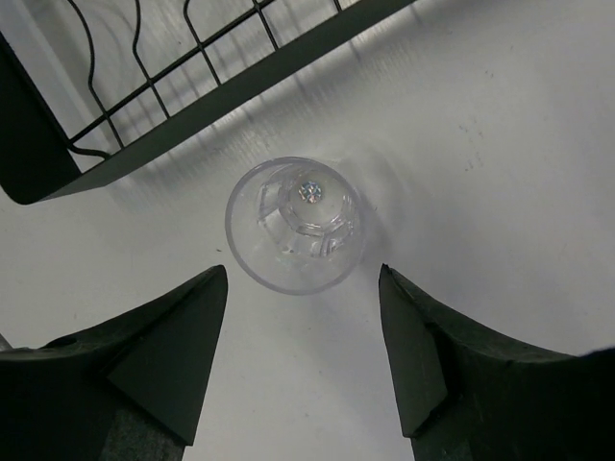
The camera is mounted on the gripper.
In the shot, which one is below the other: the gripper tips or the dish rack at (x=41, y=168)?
The gripper tips
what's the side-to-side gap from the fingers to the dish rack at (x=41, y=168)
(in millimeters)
Left by 140 mm
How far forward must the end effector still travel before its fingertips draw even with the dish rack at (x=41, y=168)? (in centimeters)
About 6.9 cm
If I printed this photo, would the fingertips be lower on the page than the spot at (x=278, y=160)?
Yes
